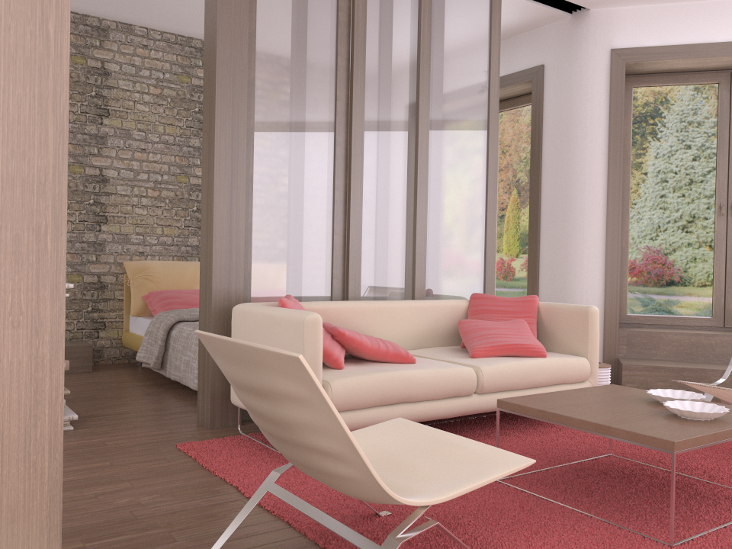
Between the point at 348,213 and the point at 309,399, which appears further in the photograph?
the point at 348,213

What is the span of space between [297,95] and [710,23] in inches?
143

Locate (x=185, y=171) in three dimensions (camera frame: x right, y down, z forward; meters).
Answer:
(-1.81, -1.03, 6.76)

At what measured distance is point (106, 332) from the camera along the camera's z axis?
636 centimetres

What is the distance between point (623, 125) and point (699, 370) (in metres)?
2.12

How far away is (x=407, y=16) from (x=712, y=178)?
3.13 m

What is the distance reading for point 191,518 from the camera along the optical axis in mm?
2572

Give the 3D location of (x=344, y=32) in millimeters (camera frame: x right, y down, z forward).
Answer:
(-147, -1632, 4554)

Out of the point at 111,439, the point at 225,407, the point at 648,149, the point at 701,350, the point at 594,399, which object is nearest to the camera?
the point at 594,399

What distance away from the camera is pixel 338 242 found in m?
4.57

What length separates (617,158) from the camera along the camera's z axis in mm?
5796

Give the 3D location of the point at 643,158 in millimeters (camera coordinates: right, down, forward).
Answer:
(2498, -1046, 6111)

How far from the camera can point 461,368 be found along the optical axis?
3.71 m

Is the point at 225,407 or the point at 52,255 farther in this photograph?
the point at 225,407

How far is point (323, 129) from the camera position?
4494 millimetres

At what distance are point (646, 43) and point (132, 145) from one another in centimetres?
473

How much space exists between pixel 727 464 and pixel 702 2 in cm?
402

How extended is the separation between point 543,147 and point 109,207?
4.10 m

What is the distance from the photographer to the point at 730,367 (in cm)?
410

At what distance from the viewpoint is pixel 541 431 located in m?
4.04

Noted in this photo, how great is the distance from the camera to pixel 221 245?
3.97 metres

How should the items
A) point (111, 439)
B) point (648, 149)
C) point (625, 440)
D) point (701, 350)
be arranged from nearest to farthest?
point (625, 440)
point (111, 439)
point (701, 350)
point (648, 149)
